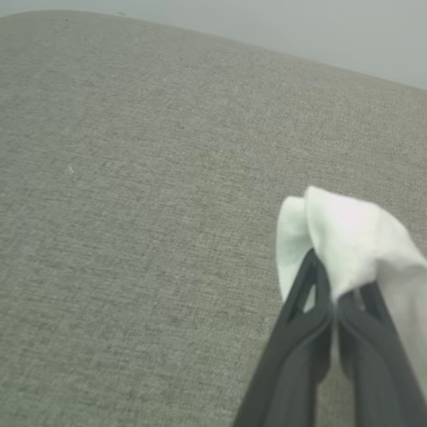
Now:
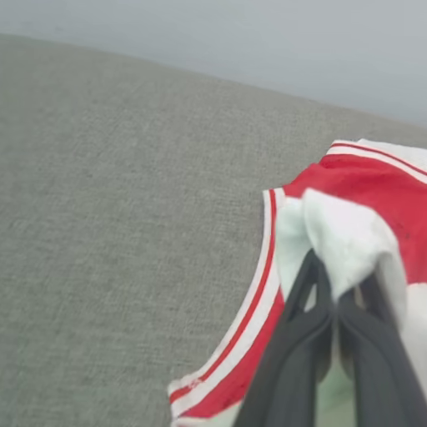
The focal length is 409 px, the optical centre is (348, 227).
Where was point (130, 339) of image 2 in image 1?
[222, 283]
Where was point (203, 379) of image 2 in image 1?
hidden
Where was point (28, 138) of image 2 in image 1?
[123, 91]
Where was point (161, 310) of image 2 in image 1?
[254, 257]
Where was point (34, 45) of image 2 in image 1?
[129, 20]
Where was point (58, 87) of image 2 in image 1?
[152, 53]
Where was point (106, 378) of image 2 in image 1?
[196, 320]
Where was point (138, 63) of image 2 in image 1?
[226, 39]
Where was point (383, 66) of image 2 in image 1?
out of view
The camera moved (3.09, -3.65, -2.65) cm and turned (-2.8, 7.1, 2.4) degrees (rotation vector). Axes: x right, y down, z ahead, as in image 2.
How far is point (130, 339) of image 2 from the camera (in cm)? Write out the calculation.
In image 1: (222, 283)
Lens distortion: small
Corrected for the turn = (222, 283) rotated by (2.8, -7.1, -2.4) degrees = (167, 271)
Disparity in y = 271 - 339 = -68 px
Pixels from centre = 271 - 227 = 44 px
Depth = (focal length * move down - pixels from centre * move ahead) / disparity = (409 * (-3.65) - 44 * (-2.65)) / (-68) = (-1492.85 - (-116.6)) / (-68) = -1376.25 / (-68) = 20.2 cm
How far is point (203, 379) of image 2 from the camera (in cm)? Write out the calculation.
In image 1: hidden, so can't triangulate
Estimated depth ≈ 19.4 cm
